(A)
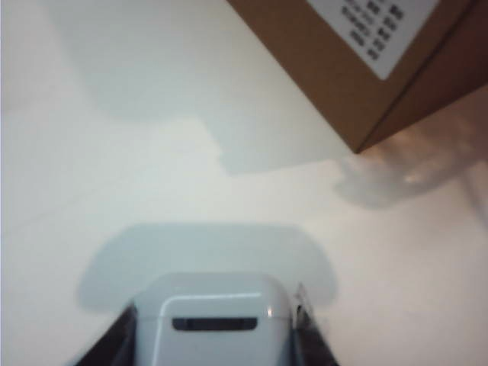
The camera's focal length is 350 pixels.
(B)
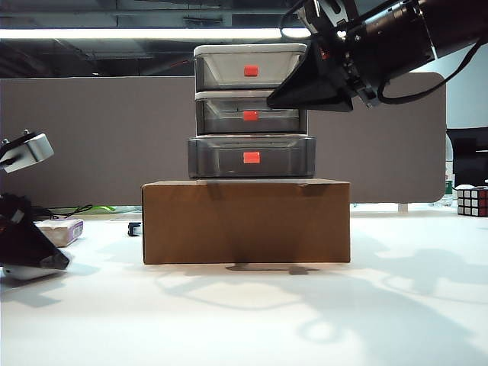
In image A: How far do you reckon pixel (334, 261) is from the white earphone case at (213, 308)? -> 2.2 inches
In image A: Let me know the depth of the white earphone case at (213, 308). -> 3.5 inches
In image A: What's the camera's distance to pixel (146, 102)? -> 5.8 inches
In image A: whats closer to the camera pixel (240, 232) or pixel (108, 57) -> pixel (240, 232)
